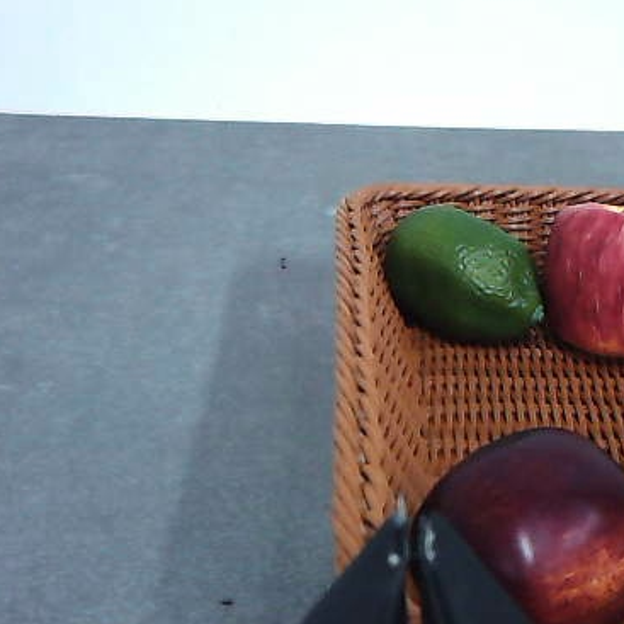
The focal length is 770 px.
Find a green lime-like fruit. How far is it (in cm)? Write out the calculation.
Pixel: (461, 276)
Edges: (390, 241), (541, 316)
Size in the image = sqrt((541 - 390)^2 + (316 - 241)^2) = 169 px
True size: about 8.1 cm
Distance from the camera = focal length * true size / size in the image = 770 * 8.1 / 169 = 36.9 cm
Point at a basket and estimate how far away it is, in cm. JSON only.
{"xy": [420, 400], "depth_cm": 33.5}
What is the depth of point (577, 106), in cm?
71.2
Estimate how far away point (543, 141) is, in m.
0.700
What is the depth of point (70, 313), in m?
0.405
